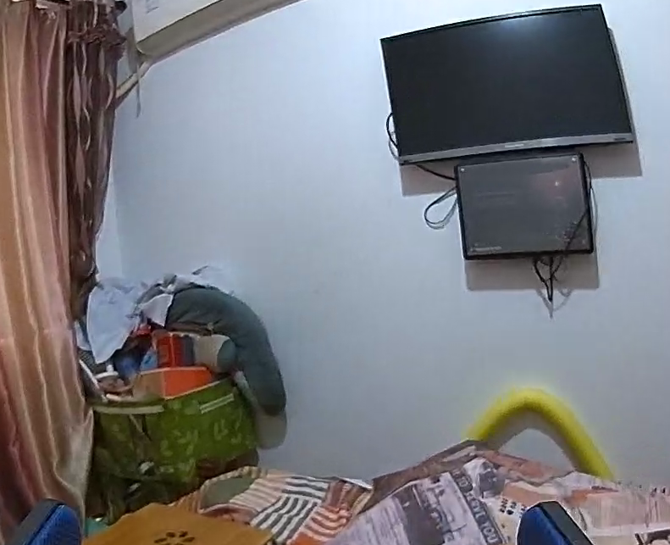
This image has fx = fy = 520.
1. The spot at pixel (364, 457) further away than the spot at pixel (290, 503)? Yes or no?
Yes
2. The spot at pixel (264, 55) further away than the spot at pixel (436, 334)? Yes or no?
Yes
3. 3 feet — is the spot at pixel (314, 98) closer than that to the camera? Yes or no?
No
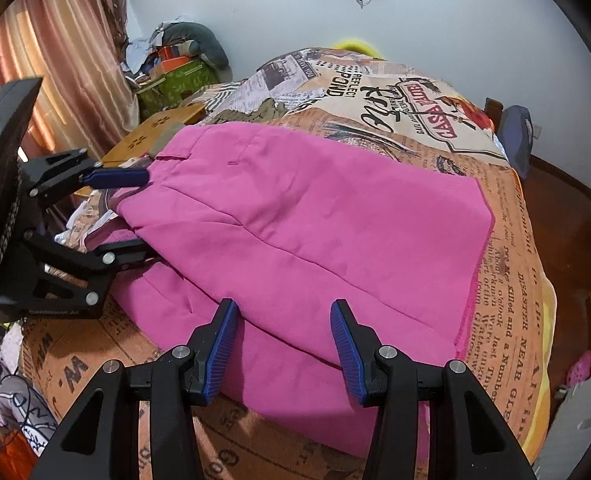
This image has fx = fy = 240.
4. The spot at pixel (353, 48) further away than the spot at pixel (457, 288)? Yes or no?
Yes
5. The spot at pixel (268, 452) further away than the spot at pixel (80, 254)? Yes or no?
No
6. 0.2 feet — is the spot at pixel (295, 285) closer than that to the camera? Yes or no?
No
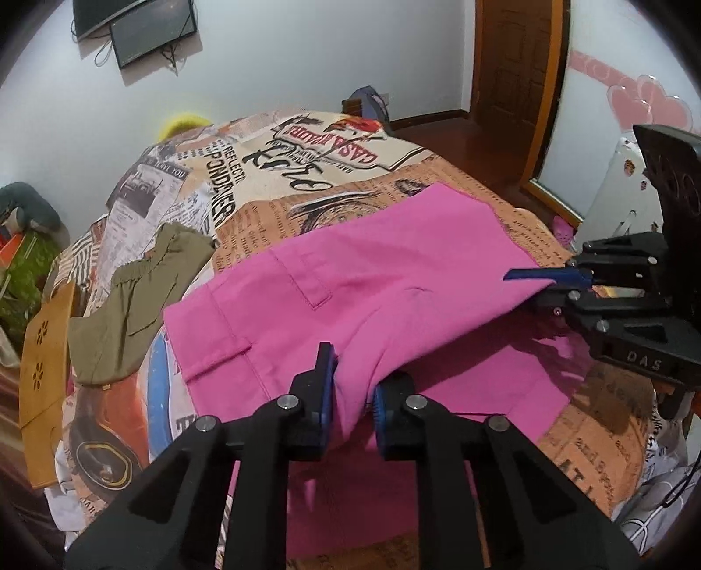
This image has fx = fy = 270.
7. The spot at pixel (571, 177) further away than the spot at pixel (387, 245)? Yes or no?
Yes
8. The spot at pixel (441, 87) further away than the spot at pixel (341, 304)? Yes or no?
Yes
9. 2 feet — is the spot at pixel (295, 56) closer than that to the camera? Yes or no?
No
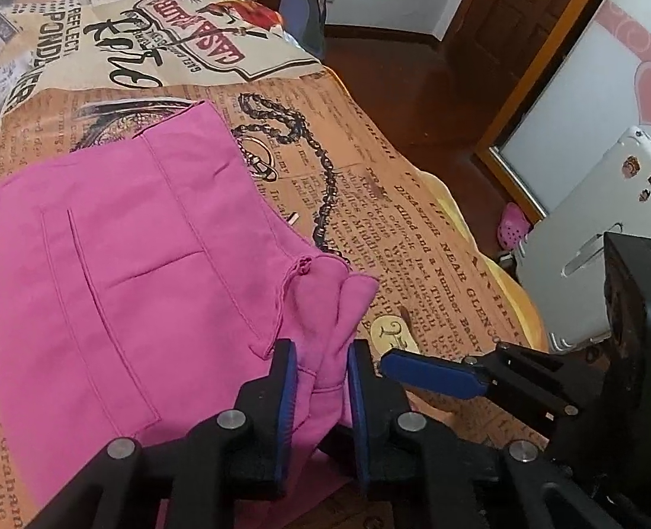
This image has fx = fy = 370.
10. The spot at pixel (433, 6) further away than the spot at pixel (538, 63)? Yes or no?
Yes
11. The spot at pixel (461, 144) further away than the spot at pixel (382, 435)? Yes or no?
Yes
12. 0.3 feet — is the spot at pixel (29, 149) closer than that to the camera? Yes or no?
No
